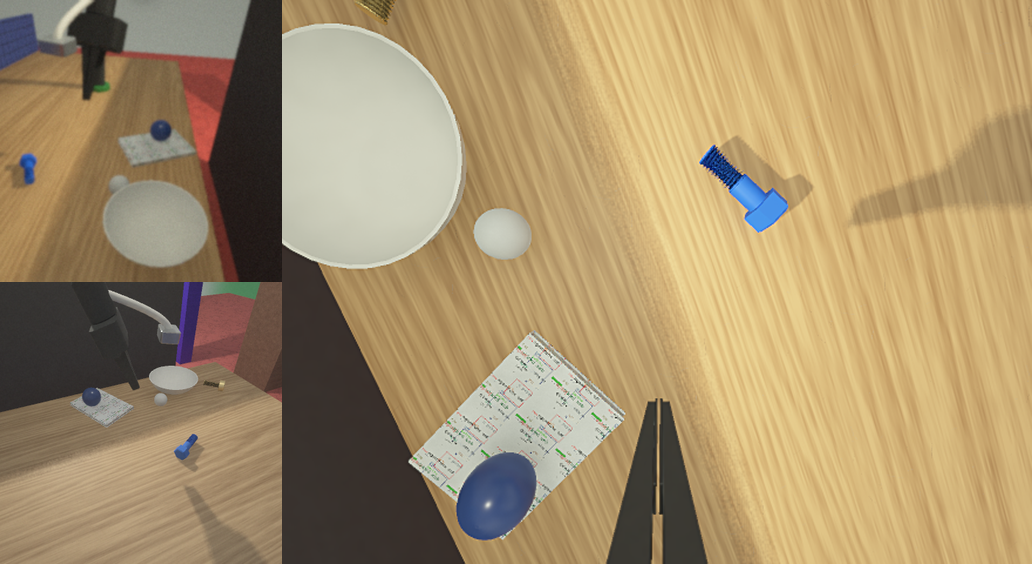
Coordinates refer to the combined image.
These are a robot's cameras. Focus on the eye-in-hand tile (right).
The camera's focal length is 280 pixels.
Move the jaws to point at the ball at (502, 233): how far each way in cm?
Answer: left by 12.3, up by 4.0
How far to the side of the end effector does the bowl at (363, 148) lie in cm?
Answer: left by 26.1
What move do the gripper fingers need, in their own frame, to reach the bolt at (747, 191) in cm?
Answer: right by 7.2, up by 6.8, forward by 15.9
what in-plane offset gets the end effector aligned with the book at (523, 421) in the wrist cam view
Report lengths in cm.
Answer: left by 13.0, down by 13.2
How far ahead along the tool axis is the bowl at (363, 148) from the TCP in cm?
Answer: 18.5
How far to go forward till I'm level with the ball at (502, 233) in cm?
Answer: 12.7
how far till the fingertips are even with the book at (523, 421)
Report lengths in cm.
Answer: 9.5
